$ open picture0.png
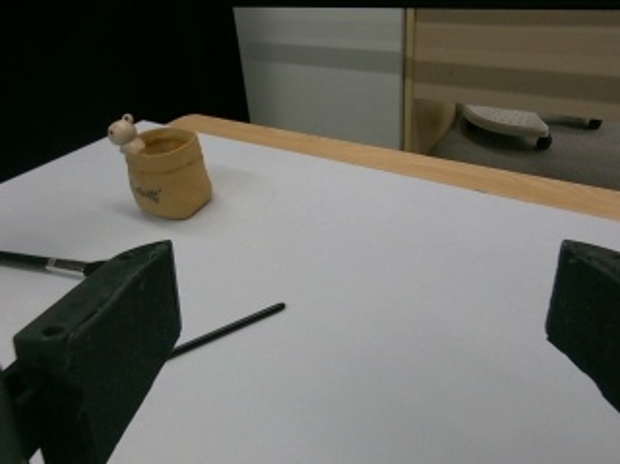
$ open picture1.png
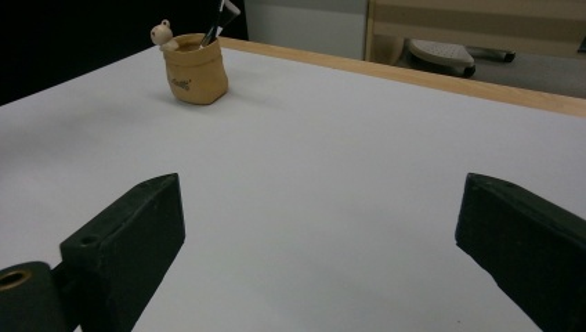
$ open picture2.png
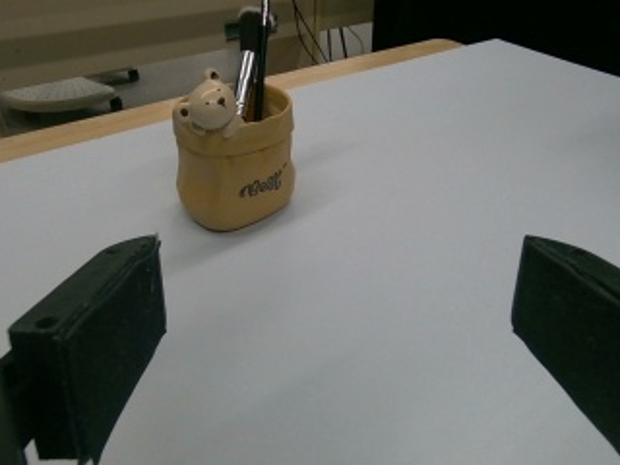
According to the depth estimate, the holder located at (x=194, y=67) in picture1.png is 38.7 centimetres from the camera.
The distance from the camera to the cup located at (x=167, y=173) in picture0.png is 41.8 centimetres.
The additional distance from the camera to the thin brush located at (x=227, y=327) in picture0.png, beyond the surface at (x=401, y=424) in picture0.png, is 7.1 centimetres.
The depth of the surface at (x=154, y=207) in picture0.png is 44.1 centimetres.
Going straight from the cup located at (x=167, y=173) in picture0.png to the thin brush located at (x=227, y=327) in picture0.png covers 18.3 centimetres.
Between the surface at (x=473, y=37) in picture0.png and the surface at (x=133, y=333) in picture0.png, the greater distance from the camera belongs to the surface at (x=473, y=37) in picture0.png.
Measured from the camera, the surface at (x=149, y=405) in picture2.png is 19.6 centimetres away.
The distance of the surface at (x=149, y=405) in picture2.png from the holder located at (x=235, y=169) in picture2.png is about 14.2 centimetres.
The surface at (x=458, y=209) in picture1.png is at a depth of 25.4 centimetres.
